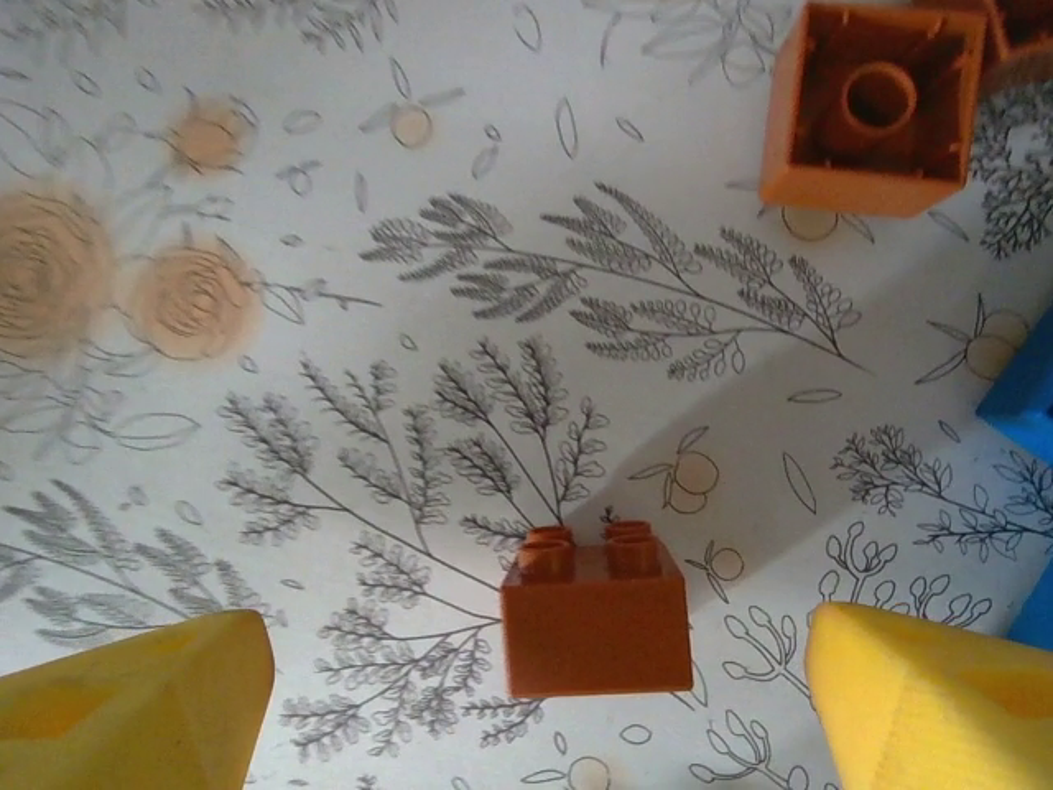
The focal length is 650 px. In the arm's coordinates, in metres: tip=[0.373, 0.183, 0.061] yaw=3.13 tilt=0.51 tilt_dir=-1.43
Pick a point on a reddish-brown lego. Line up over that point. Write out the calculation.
Reddish-brown lego: at (594, 616)
Going straight down, the gripper lands at: (546, 612)
Gap right in the image ≈ 0.008 m
Gap up in the image ≈ -0.001 m
Image right, in the arm's axes = (cos(yaw), sin(yaw)) = (cos(3.13), sin(3.13)) = (-1.000, 0.012)
Image up, in the arm's axes = (-sin(yaw), cos(yaw)) = (-0.012, -1.000)
Move = gap right * image right + gap up * image up = 0.008 * (-1.000, 0.012) + (-0.001) * (-0.012, -1.000) = (-0.008, 0.001) m
Target = tip + move = (0.373, 0.183) + (-0.008, 0.001) = (0.365, 0.184) m
Distance to move = sqrt((-0.008)^2 + 0.001^2) = 0.008 m
Lined up already (within 0.02 m)? 0.008 < 0.02, so yes
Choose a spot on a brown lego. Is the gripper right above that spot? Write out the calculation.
Brown lego: at (872, 107)
Going straight down, the gripper lands at: (546, 612)
Gap right in the image ≈ 0.063 m
Gap up in the image ≈ 0.090 m
Image right, in the arm's axes = (cos(yaw), sin(yaw)) = (cos(3.13), sin(3.13)) = (-1.000, 0.012)
Image up, in the arm's axes = (-sin(yaw), cos(yaw)) = (-0.012, -1.000)
Move = gap right * image right + gap up * image up = 0.063 * (-1.000, 0.012) + 0.090 * (-0.012, -1.000) = (-0.064, -0.089) m
Target = tip + move = (0.373, 0.183) + (-0.064, -0.089) = (0.309, 0.094) m
Distance to move = sqrt((-0.064)^2 + (-0.089)^2) = 0.110 m
Lined up (within 0.02 m)? 0.110 >= 0.02, so no
